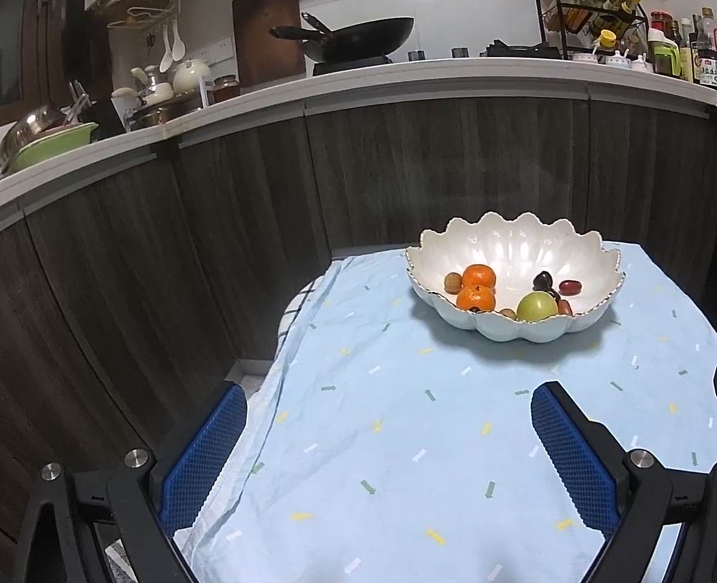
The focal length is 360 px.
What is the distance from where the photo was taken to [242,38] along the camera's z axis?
103.5cm

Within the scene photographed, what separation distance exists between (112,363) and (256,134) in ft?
1.891

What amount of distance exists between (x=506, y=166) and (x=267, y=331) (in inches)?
29.59

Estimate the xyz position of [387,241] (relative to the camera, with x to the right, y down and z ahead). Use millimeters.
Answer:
(63, -110, 780)

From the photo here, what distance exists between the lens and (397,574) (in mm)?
182

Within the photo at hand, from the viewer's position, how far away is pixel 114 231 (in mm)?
608

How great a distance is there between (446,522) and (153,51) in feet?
5.459

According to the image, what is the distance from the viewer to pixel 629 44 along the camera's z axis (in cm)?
61.6

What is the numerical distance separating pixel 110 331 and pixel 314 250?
501mm

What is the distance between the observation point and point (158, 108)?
1.077 m

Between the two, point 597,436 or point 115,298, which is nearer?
point 597,436

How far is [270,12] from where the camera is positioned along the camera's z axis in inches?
38.32

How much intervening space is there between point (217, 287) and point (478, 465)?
86.3 cm

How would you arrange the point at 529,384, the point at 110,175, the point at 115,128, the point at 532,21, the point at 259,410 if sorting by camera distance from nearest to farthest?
1. the point at 529,384
2. the point at 259,410
3. the point at 110,175
4. the point at 532,21
5. the point at 115,128

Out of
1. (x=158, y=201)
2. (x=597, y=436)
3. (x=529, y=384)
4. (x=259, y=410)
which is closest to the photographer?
(x=597, y=436)

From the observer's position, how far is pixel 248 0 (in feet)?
3.118

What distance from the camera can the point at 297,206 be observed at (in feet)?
2.551

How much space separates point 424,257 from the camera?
481mm

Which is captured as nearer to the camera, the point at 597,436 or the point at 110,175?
the point at 597,436

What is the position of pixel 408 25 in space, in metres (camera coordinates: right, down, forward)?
(0.117, -0.706, 0.744)

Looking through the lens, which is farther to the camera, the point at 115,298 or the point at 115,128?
the point at 115,128

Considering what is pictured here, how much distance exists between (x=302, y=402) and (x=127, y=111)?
4.433 feet

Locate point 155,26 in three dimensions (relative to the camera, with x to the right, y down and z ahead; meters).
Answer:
(-0.858, -1.051, 0.959)
